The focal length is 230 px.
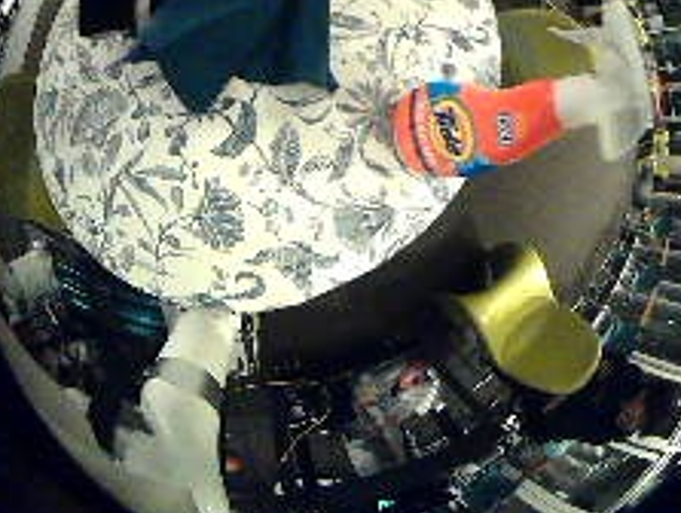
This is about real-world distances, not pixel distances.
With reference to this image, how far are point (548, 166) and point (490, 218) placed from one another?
2.694ft

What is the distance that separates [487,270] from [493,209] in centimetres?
43.5

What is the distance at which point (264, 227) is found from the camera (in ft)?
0.957

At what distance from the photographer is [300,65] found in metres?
0.188

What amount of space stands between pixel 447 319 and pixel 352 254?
1454 millimetres

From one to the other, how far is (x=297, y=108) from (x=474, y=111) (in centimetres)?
21.0

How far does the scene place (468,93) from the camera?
0.461 ft

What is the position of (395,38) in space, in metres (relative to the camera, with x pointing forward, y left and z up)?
(0.221, -0.068, 0.304)

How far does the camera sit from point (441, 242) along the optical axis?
1.298 m

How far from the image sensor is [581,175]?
1.451 m

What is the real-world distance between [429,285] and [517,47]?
4.256 ft

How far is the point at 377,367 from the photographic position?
1.245 m

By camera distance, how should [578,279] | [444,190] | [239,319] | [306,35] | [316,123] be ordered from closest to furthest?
1. [306,35]
2. [316,123]
3. [444,190]
4. [239,319]
5. [578,279]

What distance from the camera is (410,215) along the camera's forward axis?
0.325 meters

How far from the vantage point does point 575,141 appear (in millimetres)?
1297

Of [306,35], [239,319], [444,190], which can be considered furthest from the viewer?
[239,319]

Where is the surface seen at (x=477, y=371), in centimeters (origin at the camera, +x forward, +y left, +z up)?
(132.7, -82.7, -81.1)

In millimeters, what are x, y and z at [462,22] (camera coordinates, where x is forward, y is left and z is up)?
(216, -201, 387)

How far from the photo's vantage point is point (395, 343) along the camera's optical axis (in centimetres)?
144.6

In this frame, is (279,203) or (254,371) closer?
(279,203)

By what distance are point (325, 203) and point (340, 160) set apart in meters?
0.059

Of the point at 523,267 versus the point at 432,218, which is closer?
the point at 432,218

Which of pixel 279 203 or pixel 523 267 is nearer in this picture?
pixel 279 203
